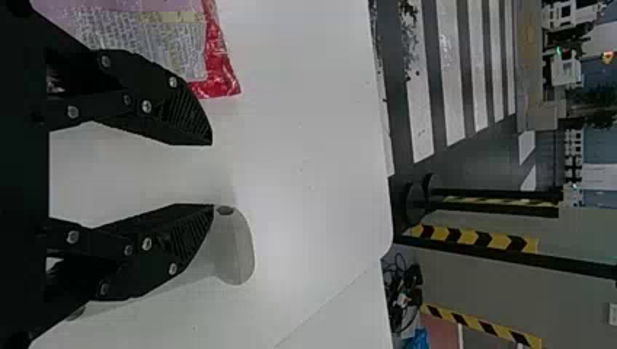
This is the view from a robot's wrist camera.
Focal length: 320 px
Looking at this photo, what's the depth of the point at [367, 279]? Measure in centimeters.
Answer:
Estimated at 64.3 centimeters.
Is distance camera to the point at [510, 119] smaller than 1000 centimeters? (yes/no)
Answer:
Yes
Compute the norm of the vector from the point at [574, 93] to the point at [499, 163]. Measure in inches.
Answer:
Approximately 396.0 inches.
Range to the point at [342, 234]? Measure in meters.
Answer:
The point at [342, 234] sits about 0.502 meters away.
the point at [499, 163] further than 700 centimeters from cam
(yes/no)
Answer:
No
